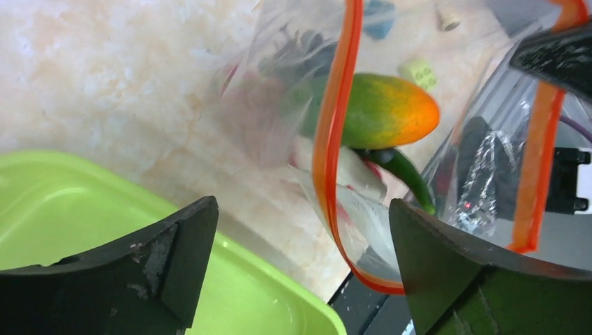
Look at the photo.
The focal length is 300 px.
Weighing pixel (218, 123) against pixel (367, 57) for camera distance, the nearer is pixel (218, 123).
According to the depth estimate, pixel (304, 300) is 280 mm from the camera.
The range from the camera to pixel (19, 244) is 267 mm.
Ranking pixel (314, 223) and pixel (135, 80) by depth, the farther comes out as pixel (314, 223).
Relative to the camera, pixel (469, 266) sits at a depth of 76 mm.
